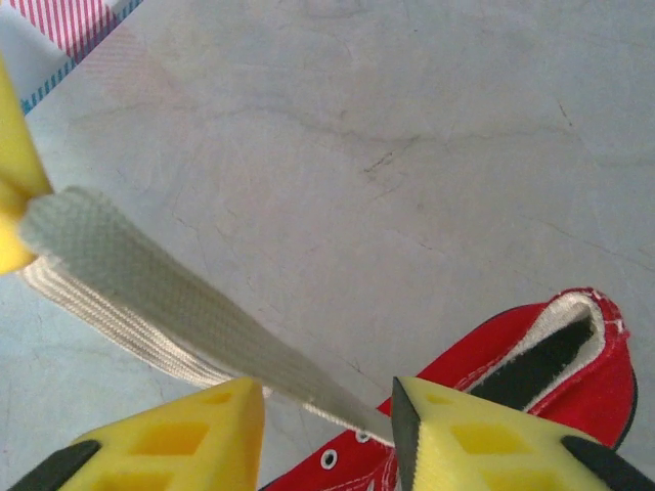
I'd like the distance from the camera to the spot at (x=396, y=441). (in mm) Approx. 92 mm
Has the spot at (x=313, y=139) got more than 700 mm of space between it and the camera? No
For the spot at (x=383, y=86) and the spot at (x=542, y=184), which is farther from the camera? The spot at (x=383, y=86)
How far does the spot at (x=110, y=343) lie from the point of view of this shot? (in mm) Approx. 296 mm
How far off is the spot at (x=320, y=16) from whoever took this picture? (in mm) Approx. 361 mm
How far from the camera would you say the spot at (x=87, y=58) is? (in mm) Approx. 505 mm
